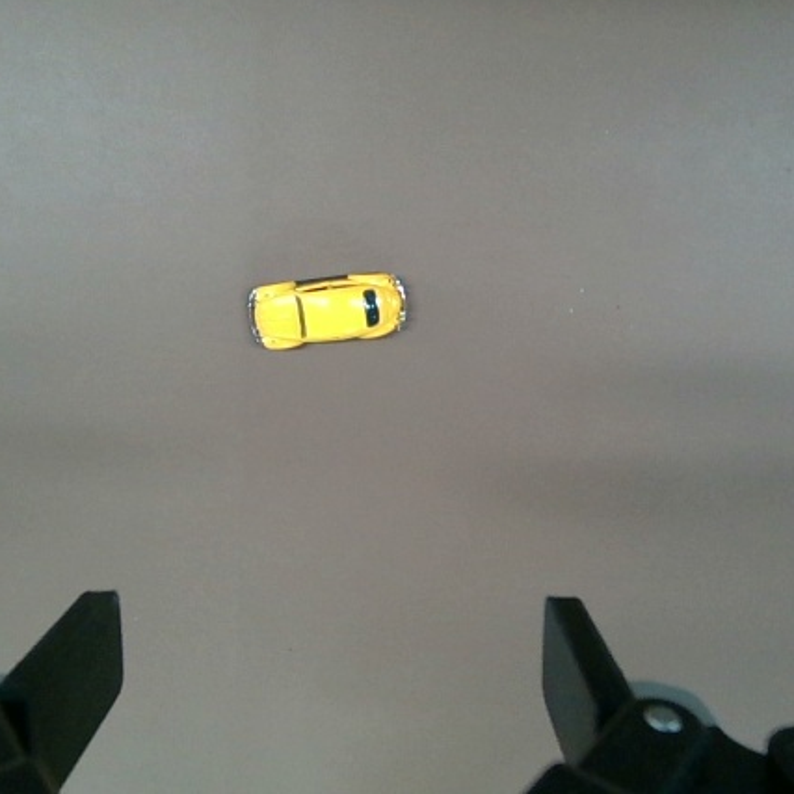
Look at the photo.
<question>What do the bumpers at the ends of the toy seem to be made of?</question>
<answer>Shiny, chrome-like metal or plastic</answer>
<question>What's the planar correction from the current tool axis to the car seen at <328, 313>? In inches, please.</question>
<answer>1.0 to the left / 1.8 up</answer>
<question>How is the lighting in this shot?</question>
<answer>Soft and somewhat uneven, with faint shadowy bands</answer>
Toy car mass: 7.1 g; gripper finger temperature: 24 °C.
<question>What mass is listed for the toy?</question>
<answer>7.1 g</answer>
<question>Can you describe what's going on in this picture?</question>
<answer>A small yellow toy car lies on a plain grey-brown surface, seen from above. Two dark gripper fingers reach in from the bottom corners, one on each side, and nothing is between them.</answer>
<question>How far does the TCP still need to travel forward to reach the level of the car seen at <328, 313>? In inches, please. Leave out the unit.</question>
<answer>13.5</answer>
